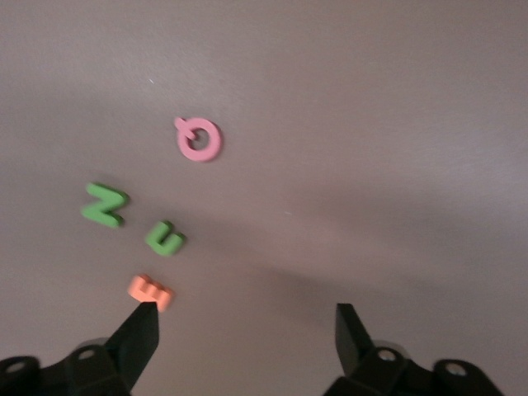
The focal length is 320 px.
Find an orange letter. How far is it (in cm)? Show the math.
Pixel: (151, 290)
Edges: (130, 282), (170, 302)
Apparent size = √((170 - 130)² + (302 - 282)²) = 45 px
Actual size ≈ 4.0 cm
Distance from the camera = focal length × actual size / apparent size = 320 × 4.0 / 45 = 28.4 cm
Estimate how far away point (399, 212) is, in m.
0.248
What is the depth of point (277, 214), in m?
0.256
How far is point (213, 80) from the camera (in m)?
0.242
